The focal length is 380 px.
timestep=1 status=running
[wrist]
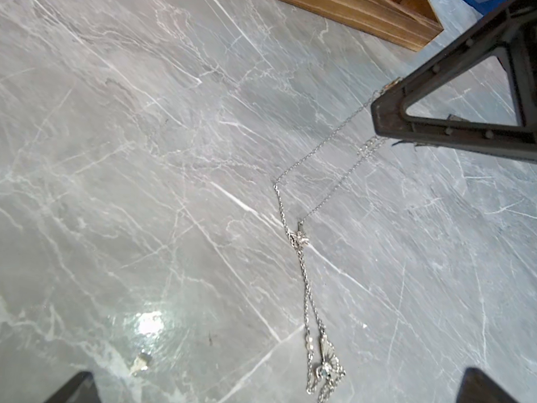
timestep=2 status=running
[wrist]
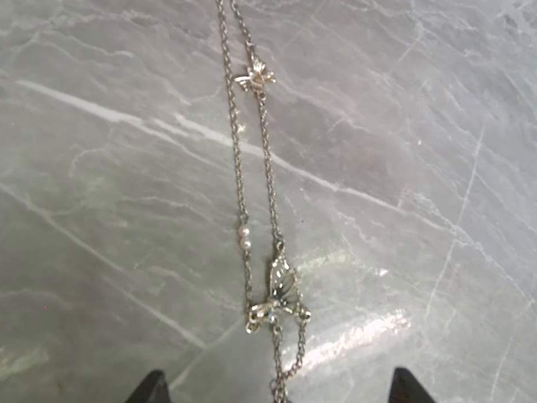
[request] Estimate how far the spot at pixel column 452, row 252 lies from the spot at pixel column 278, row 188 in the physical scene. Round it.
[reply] 7 cm
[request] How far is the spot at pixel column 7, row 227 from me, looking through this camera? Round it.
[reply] 10 cm
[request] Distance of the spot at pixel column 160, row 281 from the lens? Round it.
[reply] 11 cm
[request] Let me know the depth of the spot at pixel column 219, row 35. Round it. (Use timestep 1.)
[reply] 26 cm
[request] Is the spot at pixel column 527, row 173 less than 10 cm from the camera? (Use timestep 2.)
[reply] No
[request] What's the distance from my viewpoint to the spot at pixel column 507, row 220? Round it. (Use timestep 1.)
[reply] 41 cm
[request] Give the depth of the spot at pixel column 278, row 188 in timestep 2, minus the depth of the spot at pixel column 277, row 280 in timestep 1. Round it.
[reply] -9 cm
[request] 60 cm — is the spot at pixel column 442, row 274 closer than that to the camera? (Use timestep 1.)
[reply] Yes
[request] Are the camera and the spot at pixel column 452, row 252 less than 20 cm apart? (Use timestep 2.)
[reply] Yes
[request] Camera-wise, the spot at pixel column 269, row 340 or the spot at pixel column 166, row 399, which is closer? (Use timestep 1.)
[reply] The spot at pixel column 166, row 399
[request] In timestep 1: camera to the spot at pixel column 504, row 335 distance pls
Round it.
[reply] 32 cm
